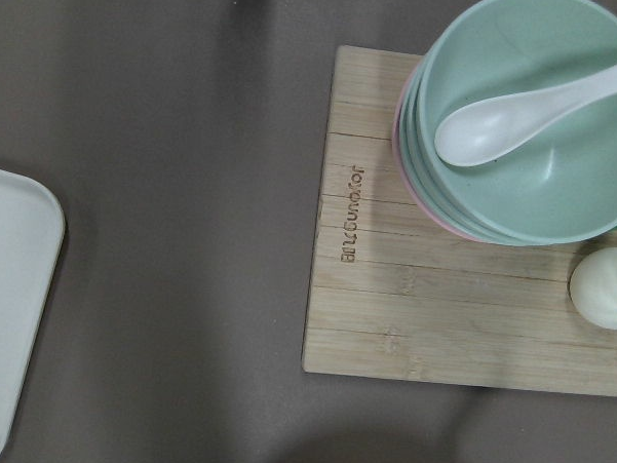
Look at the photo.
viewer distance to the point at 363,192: 13.6 inches
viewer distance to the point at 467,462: 14.8 inches
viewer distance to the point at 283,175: 13.8 inches
